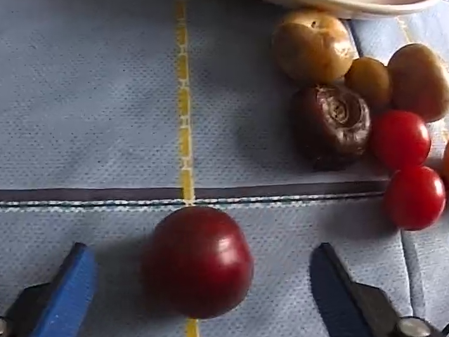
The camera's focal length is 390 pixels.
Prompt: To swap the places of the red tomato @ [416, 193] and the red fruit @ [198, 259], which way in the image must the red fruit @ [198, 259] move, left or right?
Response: right

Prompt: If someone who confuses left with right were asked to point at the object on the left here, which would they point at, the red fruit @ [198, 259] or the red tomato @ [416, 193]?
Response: the red tomato

